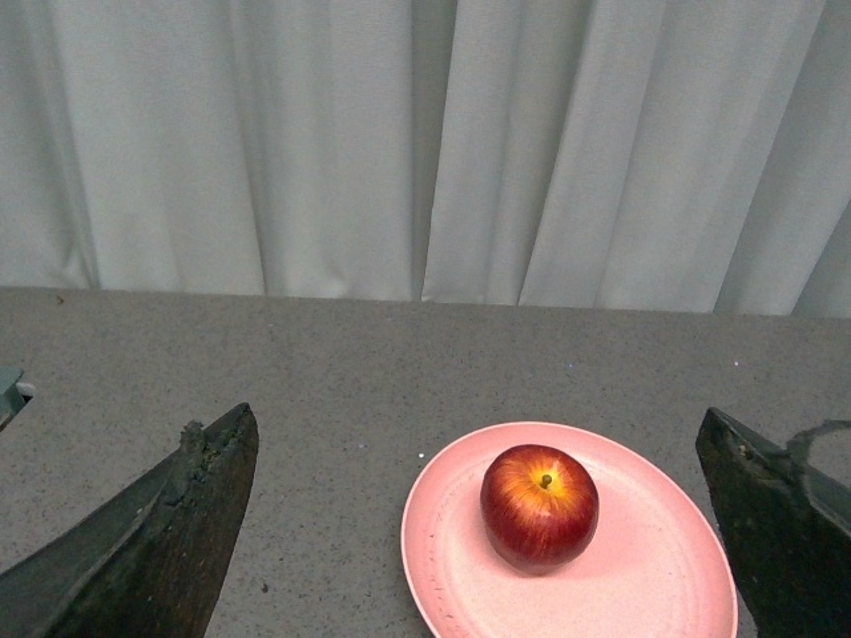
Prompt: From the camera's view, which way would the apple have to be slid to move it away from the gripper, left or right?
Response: right

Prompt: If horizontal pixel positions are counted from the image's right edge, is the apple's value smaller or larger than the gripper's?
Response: smaller

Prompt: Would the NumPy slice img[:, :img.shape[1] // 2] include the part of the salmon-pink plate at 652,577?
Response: no

